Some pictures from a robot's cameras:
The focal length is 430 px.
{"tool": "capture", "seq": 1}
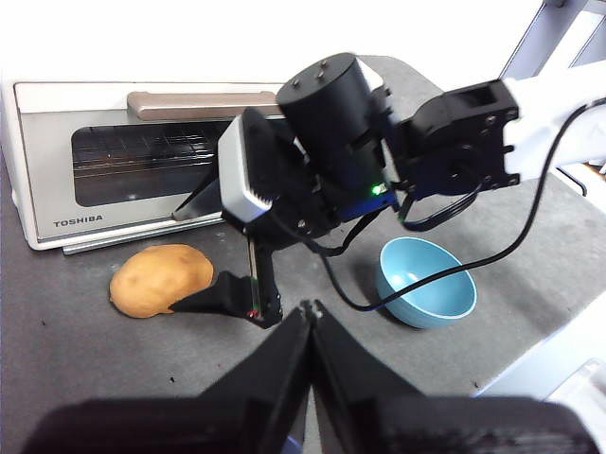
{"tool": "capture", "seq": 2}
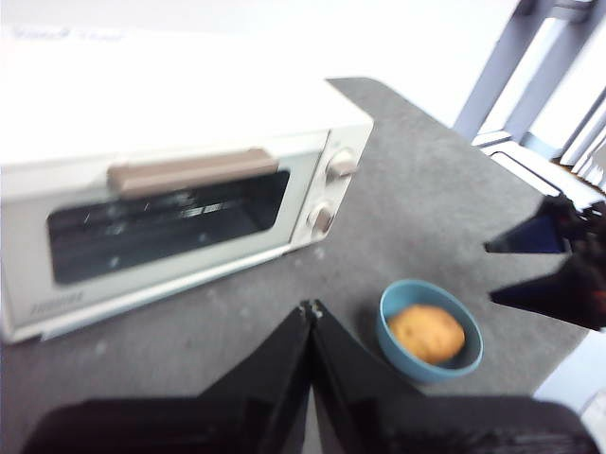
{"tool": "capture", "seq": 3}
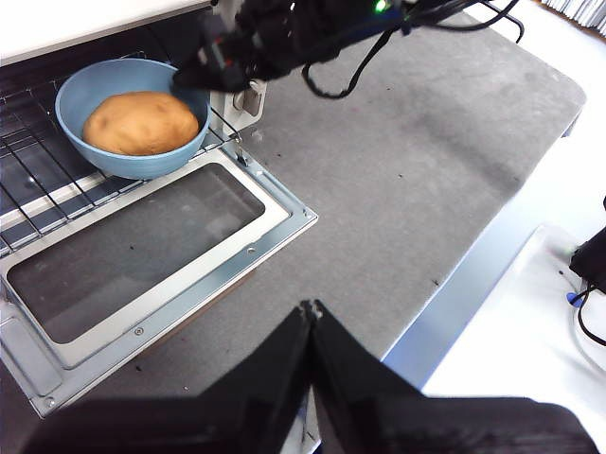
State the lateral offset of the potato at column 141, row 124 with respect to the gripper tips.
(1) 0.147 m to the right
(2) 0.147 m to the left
2
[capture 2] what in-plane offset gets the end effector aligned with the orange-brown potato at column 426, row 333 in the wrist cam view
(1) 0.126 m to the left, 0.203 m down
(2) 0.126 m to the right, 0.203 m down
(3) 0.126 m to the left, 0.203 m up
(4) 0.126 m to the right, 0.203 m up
2
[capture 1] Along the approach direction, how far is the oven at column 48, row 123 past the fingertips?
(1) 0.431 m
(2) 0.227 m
2
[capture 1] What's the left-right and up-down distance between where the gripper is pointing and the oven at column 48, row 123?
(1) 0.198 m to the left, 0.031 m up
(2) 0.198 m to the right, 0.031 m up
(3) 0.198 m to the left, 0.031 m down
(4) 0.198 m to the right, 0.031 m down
1
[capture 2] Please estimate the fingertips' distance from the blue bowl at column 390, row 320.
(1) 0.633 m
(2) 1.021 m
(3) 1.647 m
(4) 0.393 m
4
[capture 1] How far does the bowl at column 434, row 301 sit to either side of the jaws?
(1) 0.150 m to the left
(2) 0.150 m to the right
2
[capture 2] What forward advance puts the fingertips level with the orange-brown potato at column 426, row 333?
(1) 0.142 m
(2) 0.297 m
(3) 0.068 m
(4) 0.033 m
2
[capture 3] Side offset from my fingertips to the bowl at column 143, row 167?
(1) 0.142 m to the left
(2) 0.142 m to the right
1
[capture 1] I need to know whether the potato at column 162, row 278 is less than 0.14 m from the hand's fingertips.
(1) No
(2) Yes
1
